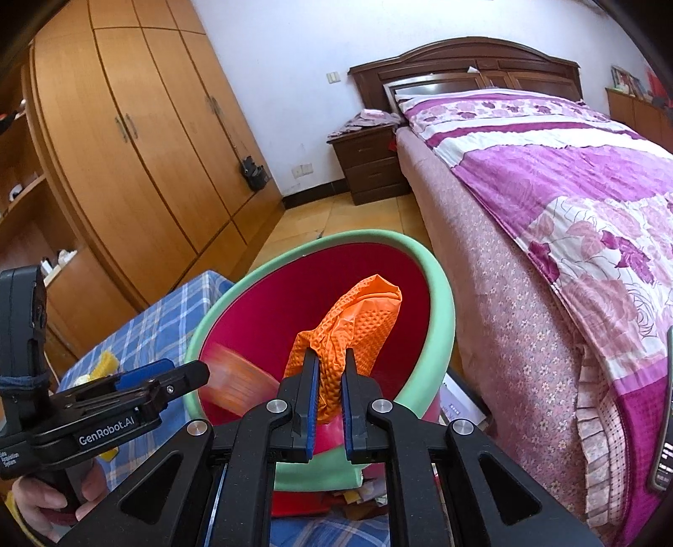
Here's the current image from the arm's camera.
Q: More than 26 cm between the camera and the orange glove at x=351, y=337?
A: no
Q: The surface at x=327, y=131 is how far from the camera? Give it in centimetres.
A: 174.6 cm
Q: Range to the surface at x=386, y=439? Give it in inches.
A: 2.6 in
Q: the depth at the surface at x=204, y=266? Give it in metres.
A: 1.204 m
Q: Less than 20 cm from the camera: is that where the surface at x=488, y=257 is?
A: no
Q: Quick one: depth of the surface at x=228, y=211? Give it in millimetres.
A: 1443 mm
